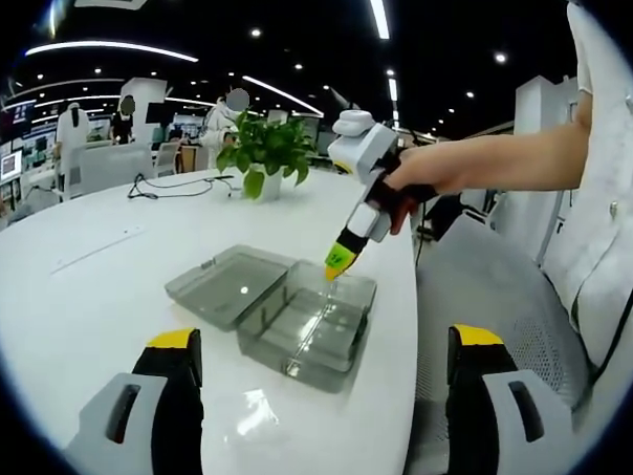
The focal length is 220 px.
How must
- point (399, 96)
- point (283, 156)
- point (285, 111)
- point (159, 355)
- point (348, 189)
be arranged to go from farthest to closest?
point (285, 111) → point (399, 96) → point (348, 189) → point (283, 156) → point (159, 355)

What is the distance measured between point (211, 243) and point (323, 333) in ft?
0.954

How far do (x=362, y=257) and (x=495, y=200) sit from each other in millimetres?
2558

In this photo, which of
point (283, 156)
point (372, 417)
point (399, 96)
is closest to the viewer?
point (372, 417)

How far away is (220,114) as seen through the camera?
50.35 inches

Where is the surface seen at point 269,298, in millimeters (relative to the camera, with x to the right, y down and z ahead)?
(-56, 73, 253)

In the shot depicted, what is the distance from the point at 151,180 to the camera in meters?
0.827

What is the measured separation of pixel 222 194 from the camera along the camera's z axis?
75.4 cm

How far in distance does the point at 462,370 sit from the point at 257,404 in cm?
17.3

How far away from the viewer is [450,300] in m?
0.277

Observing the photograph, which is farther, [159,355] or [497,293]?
[497,293]

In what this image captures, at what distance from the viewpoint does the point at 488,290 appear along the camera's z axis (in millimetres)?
219

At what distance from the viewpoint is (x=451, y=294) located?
285mm

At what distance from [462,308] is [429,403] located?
13.8 centimetres

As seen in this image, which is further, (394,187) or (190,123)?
(190,123)

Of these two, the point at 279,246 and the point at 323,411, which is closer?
the point at 323,411

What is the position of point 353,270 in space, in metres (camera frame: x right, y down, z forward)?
(0.070, 0.061, 0.408)

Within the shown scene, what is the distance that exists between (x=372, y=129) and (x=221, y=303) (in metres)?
0.261

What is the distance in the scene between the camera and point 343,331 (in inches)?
10.16

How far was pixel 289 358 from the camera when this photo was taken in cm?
16.8

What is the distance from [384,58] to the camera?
2.790 m

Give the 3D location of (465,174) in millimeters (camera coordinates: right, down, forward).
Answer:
(158, -66, 188)

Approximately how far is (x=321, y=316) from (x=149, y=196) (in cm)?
72.8
